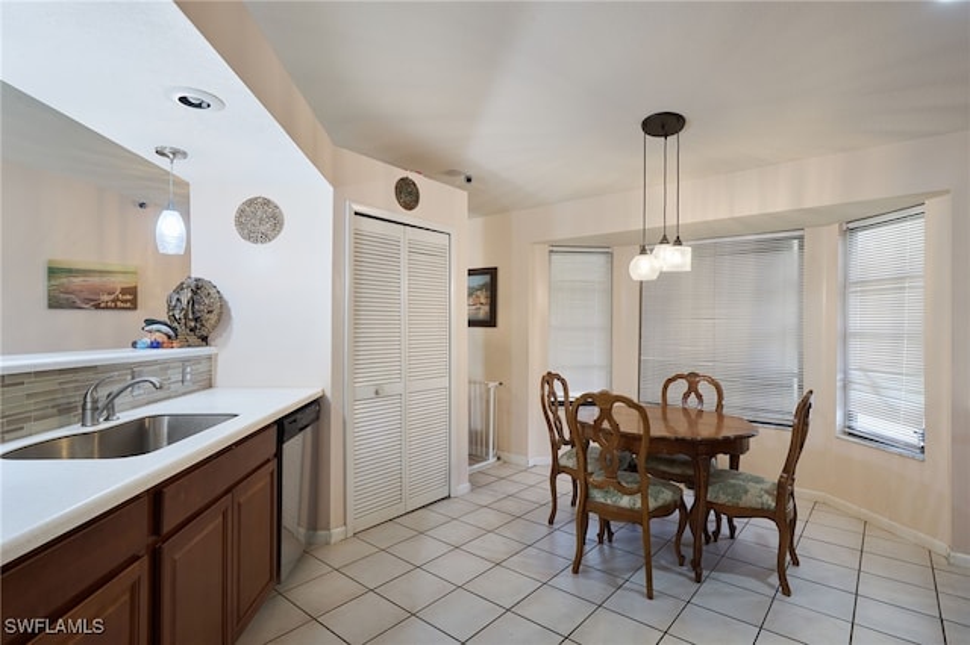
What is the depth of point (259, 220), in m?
2.816
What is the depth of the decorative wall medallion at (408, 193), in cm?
317.6
